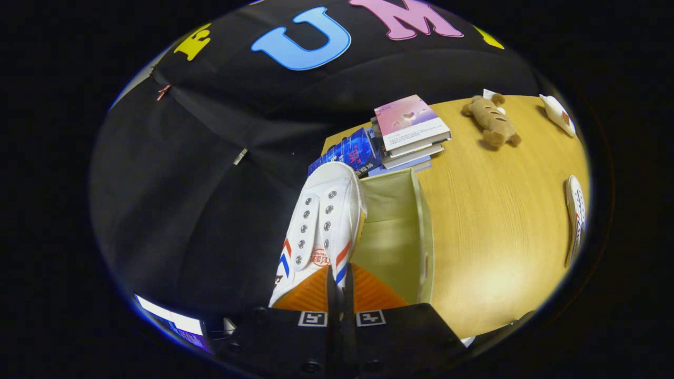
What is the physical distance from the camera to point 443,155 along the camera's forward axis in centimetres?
39.3

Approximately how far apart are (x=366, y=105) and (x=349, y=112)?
8.4 cm

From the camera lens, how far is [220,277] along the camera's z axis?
584 mm

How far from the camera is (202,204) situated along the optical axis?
2.024 feet

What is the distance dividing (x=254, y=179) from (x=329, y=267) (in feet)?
2.852

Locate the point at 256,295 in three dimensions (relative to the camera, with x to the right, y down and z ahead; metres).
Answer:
(-0.440, 0.591, 0.681)

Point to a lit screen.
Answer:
(174,322)

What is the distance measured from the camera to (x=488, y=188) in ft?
0.908

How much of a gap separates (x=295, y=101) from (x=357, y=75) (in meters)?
0.292

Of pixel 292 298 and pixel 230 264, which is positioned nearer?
pixel 292 298

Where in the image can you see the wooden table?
[495,226]

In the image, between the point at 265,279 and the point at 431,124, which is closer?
the point at 431,124

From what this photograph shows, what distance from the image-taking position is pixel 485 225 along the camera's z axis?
0.820 feet

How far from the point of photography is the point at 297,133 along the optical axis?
79.6 cm

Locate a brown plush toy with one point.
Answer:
(492, 122)

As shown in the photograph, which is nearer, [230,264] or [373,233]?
[373,233]

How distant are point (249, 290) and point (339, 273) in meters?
0.861

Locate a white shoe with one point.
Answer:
[321,221]

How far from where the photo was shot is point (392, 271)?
12.16 inches

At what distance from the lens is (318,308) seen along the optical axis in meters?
0.077

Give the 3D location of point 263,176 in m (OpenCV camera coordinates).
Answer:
(-0.435, -0.130, 0.892)

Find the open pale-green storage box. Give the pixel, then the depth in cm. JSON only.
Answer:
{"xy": [403, 237], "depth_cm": 33.9}

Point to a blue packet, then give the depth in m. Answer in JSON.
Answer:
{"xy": [350, 152], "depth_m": 0.497}
